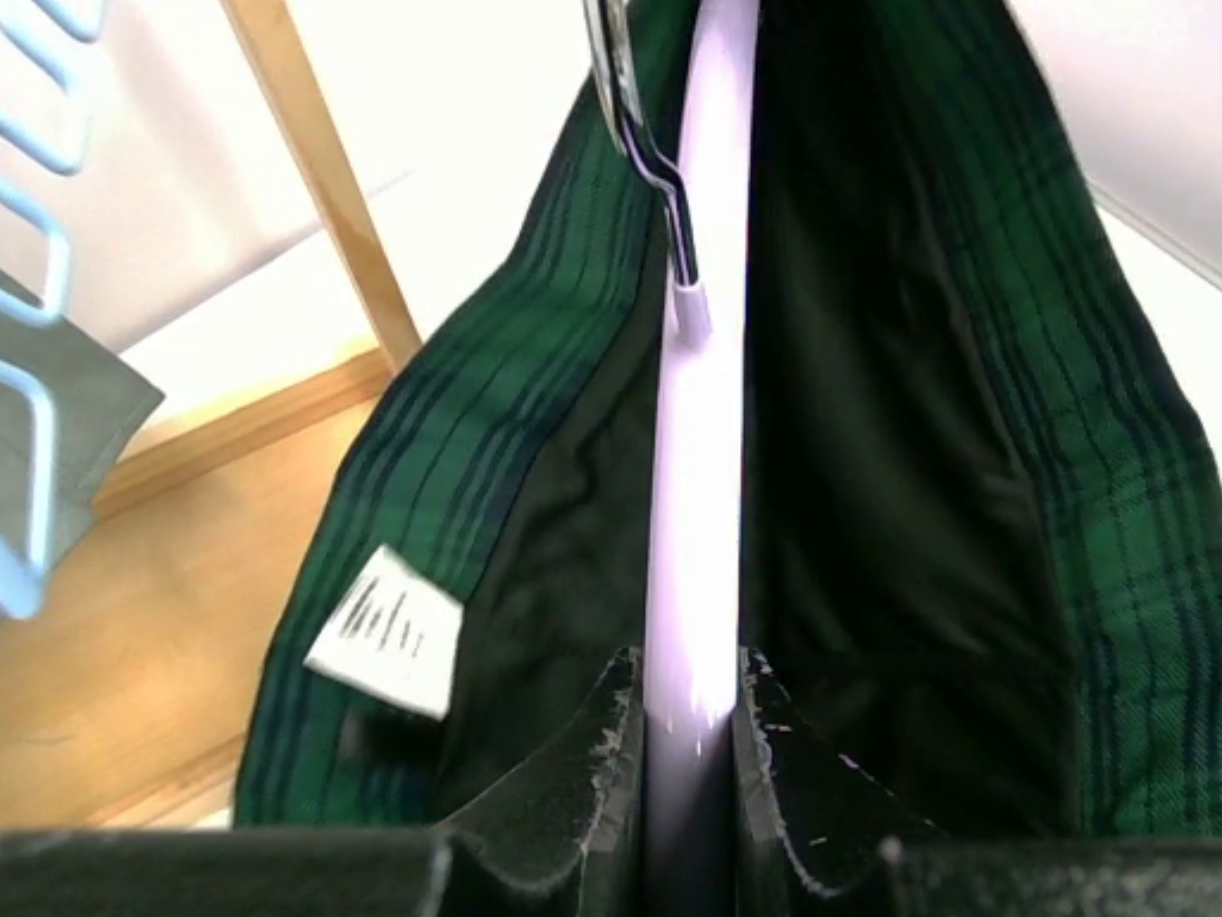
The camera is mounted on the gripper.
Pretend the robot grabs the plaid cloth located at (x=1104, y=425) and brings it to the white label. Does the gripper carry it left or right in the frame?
left

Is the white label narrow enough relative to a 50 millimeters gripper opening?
Yes

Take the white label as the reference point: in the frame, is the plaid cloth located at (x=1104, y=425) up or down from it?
up

